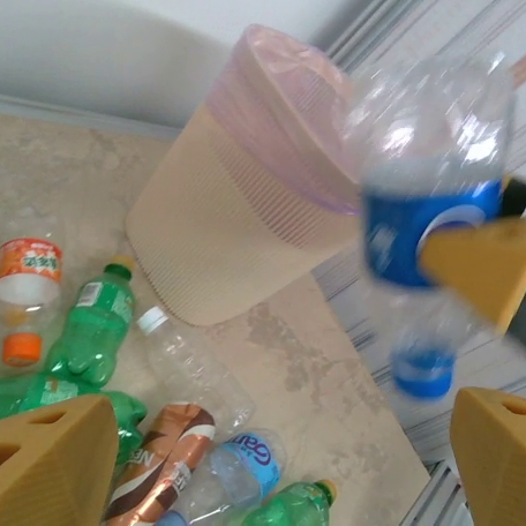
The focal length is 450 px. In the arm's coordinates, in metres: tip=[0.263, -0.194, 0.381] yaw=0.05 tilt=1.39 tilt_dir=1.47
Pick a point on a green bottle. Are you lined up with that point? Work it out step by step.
Green bottle: pixel (99, 318)
Going straight down, the gripper lands: below the picture
Offset right in the picture ≈ 0.026 m
Offset up in the picture ≈ 0.239 m
Picture right, in the arm's axes = (cos(yaw), sin(yaw)) = (cos(0.05), sin(0.05)) = (0.999, 0.050)
Picture up, in the arm's axes = (-sin(yaw), cos(yaw)) = (-0.050, 0.999)
Move = offset right × picture right + offset up × picture up = 0.026 × (0.999, 0.050) + 0.239 × (-0.050, 0.999) = (0.014, 0.240) m
Goal = tip + move = (0.263, -0.194) + (0.014, 0.240) = (0.277, 0.046) m
Distance to move = √(0.014² + 0.240²) = 0.240 m
Lined up (within 0.02 m)? 0.240 ≥ 0.02, so no
